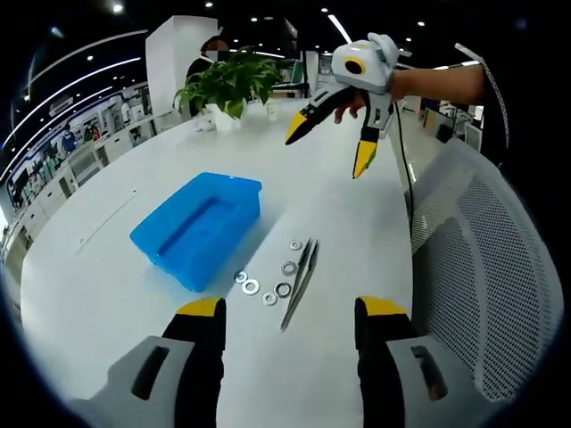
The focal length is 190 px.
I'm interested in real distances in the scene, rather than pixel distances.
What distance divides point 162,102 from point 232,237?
346.5cm

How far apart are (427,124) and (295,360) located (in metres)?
5.435

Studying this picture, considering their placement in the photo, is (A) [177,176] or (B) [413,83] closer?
(B) [413,83]

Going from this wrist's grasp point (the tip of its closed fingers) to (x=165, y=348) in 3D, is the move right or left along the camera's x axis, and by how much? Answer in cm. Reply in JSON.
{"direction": "left", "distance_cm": 5.4}

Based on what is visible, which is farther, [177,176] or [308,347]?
[177,176]

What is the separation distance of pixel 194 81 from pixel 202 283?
2.546 feet

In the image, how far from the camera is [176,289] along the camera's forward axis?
7.25 inches

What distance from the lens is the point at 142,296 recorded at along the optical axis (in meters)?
0.168

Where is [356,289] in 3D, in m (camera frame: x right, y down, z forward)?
(0.074, 0.084, 0.189)

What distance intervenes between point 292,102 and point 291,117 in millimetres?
589

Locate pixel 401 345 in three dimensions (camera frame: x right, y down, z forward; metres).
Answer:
(0.046, 0.053, 0.052)

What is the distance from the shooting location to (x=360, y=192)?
332 mm

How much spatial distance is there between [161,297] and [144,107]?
4364 millimetres

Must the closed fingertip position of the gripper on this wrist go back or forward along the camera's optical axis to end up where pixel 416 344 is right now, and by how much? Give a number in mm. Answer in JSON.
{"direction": "back", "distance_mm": 66}

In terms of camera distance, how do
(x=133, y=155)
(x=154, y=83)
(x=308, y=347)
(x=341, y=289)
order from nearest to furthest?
(x=308, y=347) → (x=341, y=289) → (x=133, y=155) → (x=154, y=83)

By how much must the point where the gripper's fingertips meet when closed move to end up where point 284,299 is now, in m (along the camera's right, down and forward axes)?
(-0.009, 0.031, 0.068)

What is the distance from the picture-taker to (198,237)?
246mm

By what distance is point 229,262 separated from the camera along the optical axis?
21.9 cm

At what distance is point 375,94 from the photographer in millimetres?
196

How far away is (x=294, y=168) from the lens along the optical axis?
39.9 centimetres

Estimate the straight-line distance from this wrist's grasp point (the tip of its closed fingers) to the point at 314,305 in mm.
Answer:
75

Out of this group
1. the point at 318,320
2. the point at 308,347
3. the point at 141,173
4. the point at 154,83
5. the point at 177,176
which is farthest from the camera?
the point at 154,83

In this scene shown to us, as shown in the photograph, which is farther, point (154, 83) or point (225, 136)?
point (154, 83)

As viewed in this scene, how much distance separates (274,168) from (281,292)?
284 mm

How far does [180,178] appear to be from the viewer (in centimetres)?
38.7

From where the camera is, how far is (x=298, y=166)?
410 mm

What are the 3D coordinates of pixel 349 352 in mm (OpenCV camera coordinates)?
(56, 130, 135)
